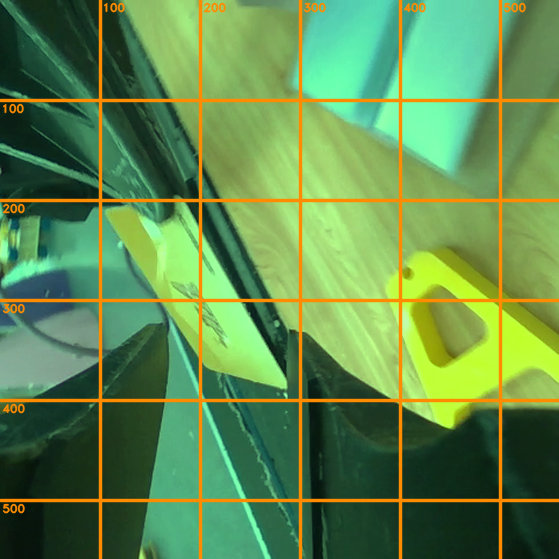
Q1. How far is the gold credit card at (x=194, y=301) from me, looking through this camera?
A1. approximately 7 inches

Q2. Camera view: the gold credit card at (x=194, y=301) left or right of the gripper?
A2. left

